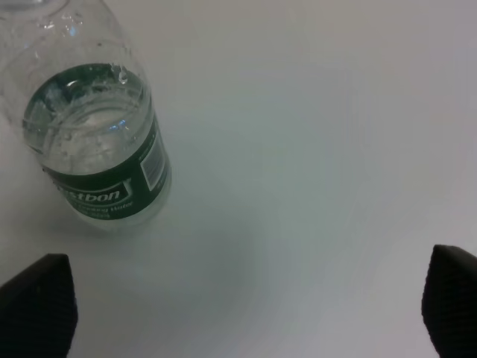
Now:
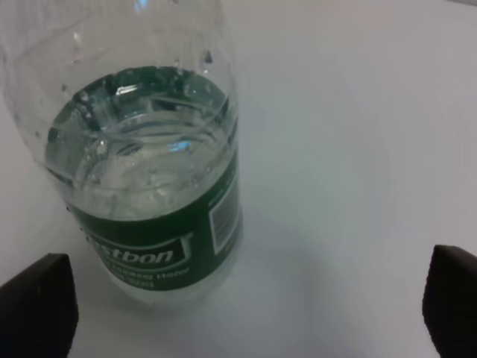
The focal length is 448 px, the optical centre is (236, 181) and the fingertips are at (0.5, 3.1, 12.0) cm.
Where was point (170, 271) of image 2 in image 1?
[119, 205]
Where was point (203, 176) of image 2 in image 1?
[132, 142]
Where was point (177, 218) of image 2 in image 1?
[119, 170]
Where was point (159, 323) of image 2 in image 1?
[116, 242]
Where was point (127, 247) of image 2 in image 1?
[86, 191]
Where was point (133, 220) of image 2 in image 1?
[90, 174]
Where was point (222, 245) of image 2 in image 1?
[154, 184]
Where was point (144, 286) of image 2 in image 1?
[103, 217]
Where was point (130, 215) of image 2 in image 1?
[87, 171]
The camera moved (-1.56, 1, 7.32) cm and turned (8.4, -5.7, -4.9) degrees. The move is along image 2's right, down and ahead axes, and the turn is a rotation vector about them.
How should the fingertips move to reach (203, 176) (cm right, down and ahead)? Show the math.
Same point in image 1: (132, 142)
Lens distortion: small
Corrected for the turn = (132, 142) rotated by (-8.4, 5.7, 4.9) degrees = (179, 201)
Disparity in y = 201 - 176 = 25 px
Pixels from centre = 201 - 181 = 20 px
Depth = (focal length · move down - pixels from centre · move ahead) / disparity = (448 · 1 - 20 · 7.32) / 25 = (448 - 146.4) / 25 = 301.6 / 25 = 12.1 cm
Right of the camera = (x - centre x) · depth / focal length = (203 - 236) · 12.1 / 448 = -0.9 cm
Down from the camera = (y - centre y) · depth / focal length = (176 - 181) · 12.1 / 448 = -0.1 cm
Offset = (right, down, depth) - fingertips = (-0.9, -0.1, 12.1) - (0.5, 3.1, 12.0) = (-1.4, -3.2, 0.1) cm
Would closing now pinch that exact spot? no
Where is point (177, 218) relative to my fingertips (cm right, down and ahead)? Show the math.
Same point in image 1: (119, 170)
Lens distortion: small
Corrected for the turn = (119, 170) rotated by (-8.4, 5.7, 4.9) degrees = (164, 228)
Disparity in x = 164 - 177 = -13 px
Pixels from centre = 164 - 236 = -72 px
Depth = (focal length · move right - pixels from centre · move ahead) / disparity = (448 · (-1.56) - (-72) · 7.32) / (-13) = (-698.88 - (-527.04)) / (-13) = -171.84 / (-13) = 13.2 cm
Right of the camera = (x - centre x) · depth / focal length = (177 - 236) · 13.2 / 448 = -1.7 cm
Down from the camera = (y - centre y) · depth / focal length = (218 - 181) · 13.2 / 448 = 1.1 cm
Offset = (right, down, depth) - fingertips = (-1.7, 1.1, 13.2) - (0.5, 3.1, 12.0) = (-2.2, -2.0, 1.2) cm
Would closing now pinch that exact spot? no
